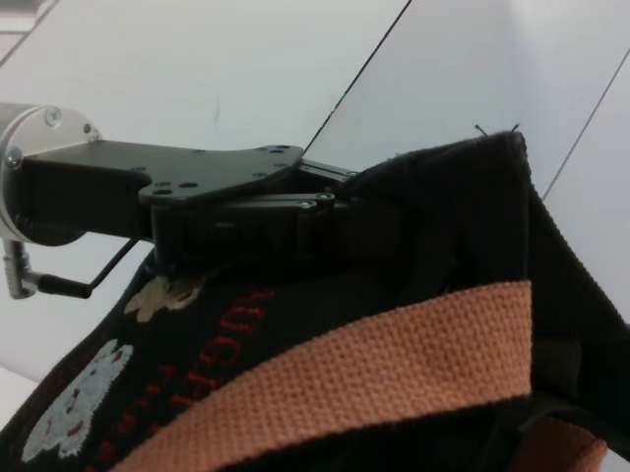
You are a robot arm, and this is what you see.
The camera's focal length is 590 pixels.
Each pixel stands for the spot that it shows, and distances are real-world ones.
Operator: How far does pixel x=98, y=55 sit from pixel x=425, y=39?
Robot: 49.4 cm.
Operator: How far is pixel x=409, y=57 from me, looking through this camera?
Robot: 93.8 cm.
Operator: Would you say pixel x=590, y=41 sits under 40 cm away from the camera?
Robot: No.
